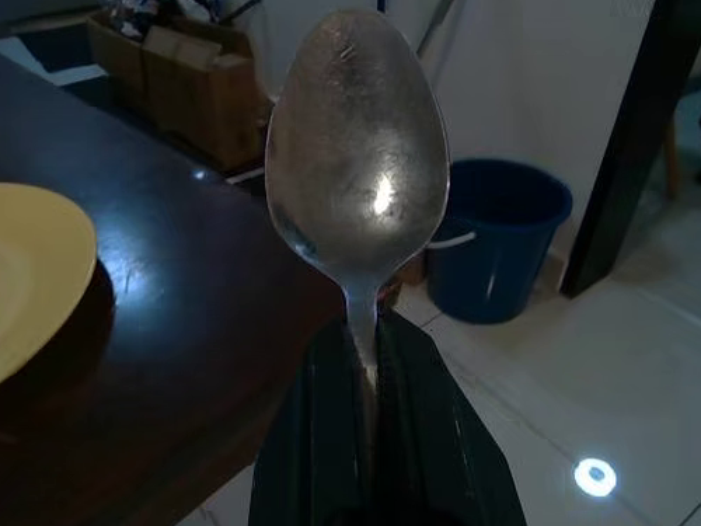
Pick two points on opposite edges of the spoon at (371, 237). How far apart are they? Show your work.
Actual size: about 3.3 cm
Endpoints: (282, 237), (432, 237)
Apparent size = 432 - 282 = 150 px
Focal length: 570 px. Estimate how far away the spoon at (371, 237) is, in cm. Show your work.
Distance from the camera = focal length * actual size / apparent size = 570 * 3.3 / 150 = 12.5 cm
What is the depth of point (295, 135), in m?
0.126
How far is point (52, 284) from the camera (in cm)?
28.0
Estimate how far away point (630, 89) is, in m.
1.016
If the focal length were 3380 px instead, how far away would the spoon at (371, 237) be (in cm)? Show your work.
Distance from the camera = focal length * actual size / apparent size = 3380 * 3.3 / 150 = 74.4 cm
